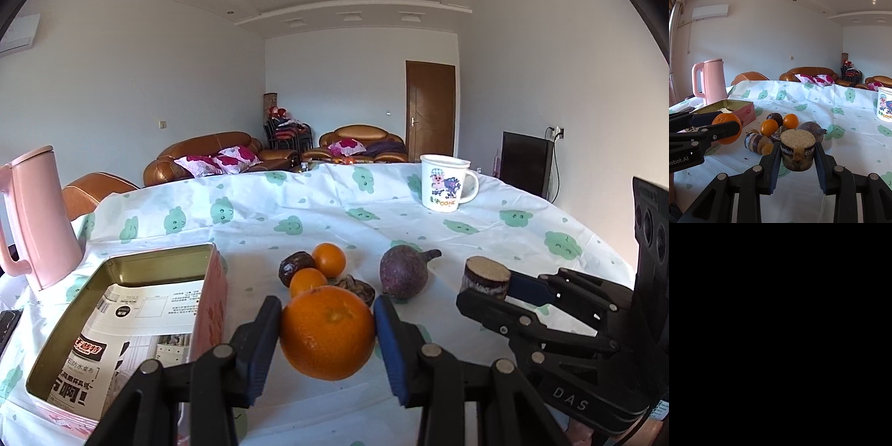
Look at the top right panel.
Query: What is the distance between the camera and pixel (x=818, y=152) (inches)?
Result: Estimated at 4 in.
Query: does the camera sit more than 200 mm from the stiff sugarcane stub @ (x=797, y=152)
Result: No
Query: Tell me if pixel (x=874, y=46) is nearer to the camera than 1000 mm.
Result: No
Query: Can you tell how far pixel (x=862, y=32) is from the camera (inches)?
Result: The camera is 115 in from pixel (x=862, y=32).
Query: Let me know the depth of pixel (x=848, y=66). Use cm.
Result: 358 cm, roughly.
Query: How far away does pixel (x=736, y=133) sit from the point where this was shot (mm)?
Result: Approximately 144 mm.
